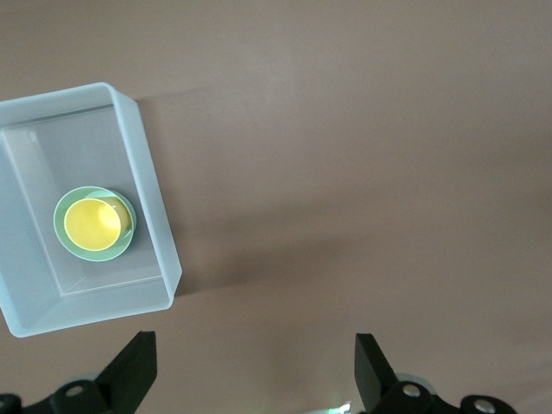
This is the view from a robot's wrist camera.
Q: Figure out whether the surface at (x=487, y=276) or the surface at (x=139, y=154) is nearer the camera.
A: the surface at (x=139, y=154)
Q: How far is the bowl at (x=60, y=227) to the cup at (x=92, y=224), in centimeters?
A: 6.1 cm
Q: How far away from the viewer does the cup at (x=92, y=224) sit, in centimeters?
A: 50.1 cm
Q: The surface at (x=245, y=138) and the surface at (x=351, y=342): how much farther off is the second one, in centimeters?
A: 8.5 cm
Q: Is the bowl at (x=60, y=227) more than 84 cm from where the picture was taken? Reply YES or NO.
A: NO
